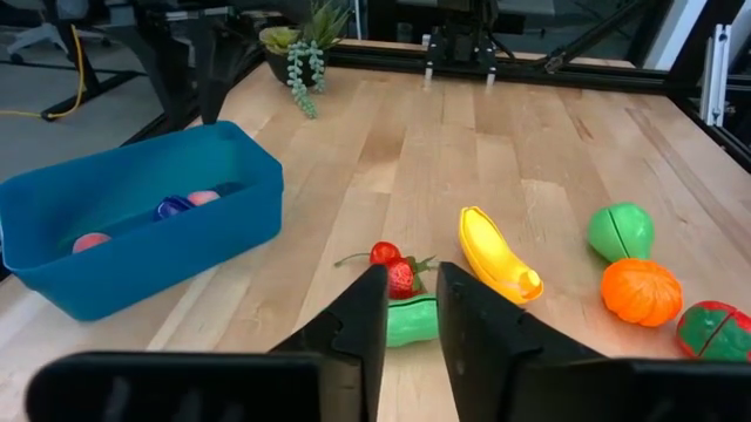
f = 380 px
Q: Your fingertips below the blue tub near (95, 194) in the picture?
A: Yes
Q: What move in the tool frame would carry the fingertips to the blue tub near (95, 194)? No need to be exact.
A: Left by 264 mm, down by 42 mm, forward by 225 mm
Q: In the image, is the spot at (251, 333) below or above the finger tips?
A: Below
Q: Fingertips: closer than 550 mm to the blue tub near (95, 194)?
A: Yes
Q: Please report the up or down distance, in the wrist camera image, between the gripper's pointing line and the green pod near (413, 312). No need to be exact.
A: Down by 90 mm
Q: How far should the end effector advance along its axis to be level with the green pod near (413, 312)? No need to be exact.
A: 116 mm
